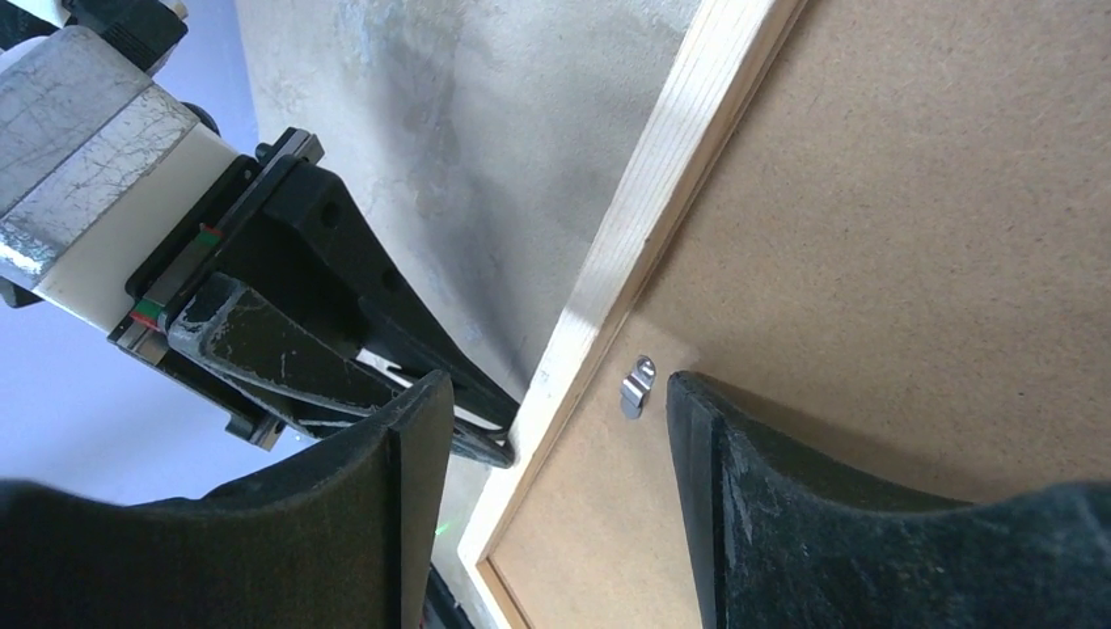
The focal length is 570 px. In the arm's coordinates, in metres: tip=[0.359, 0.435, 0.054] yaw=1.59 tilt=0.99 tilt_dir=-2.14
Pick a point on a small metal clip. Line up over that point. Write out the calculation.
Small metal clip: pixel (638, 380)
Where the gripper would land: (636, 352)
Error right in the image ~ 0.002 m
Error up in the image ~ -0.009 m
Image right, in the arm's axes = (cos(yaw), sin(yaw)) = (cos(1.59), sin(1.59)) = (-0.019, 1.000)
Image up, in the arm's axes = (-sin(yaw), cos(yaw)) = (-1.000, -0.019)
Move = error right * image right + error up * image up = 0.002 * (-0.019, 1.000) + (-0.009) * (-1.000, -0.019) = (0.009, 0.002) m
Goal = tip + move = (0.359, 0.435) + (0.009, 0.002) = (0.368, 0.437) m
Length of the move = sqrt(0.009**2 + 0.002**2) = 0.009 m
Lined up before the move (within 0.02 m)? 0.009 < 0.02, so yes
